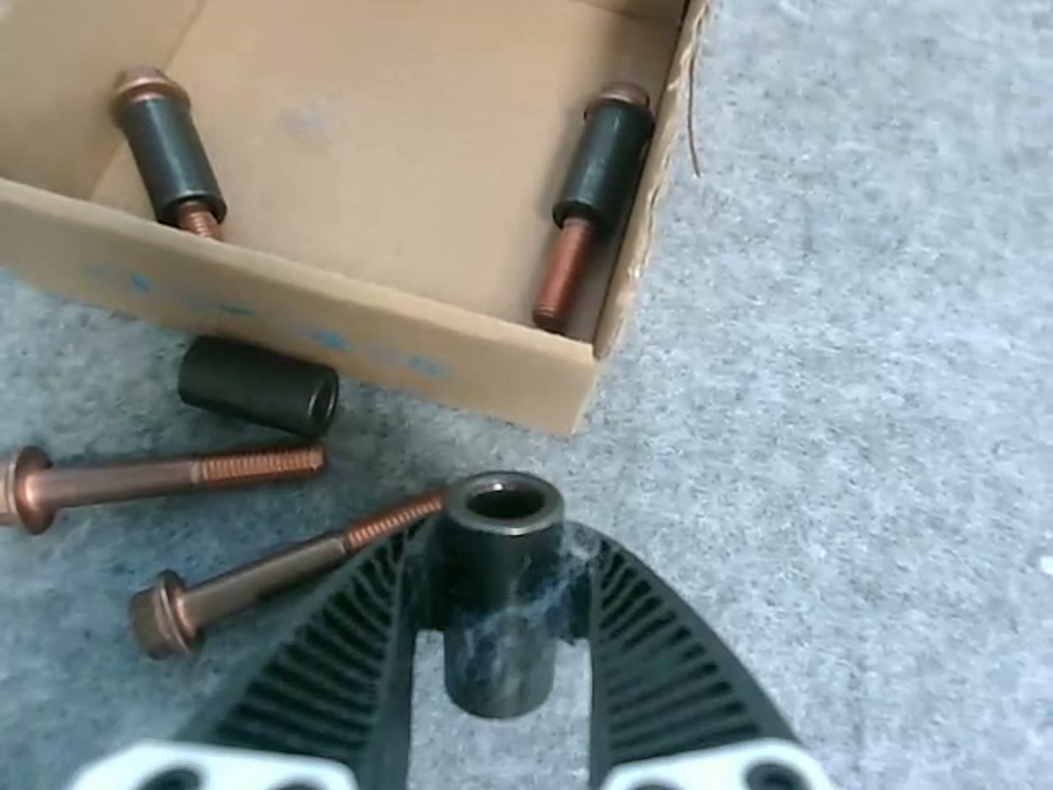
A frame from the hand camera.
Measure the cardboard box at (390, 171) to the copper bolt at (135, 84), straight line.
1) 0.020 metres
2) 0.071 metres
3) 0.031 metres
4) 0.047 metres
2)
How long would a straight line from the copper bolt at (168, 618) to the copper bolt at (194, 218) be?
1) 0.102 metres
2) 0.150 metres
1)
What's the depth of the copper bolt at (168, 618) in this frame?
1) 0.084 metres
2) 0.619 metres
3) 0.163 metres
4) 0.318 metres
3)
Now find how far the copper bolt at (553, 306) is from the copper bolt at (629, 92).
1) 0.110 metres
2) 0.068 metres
2)
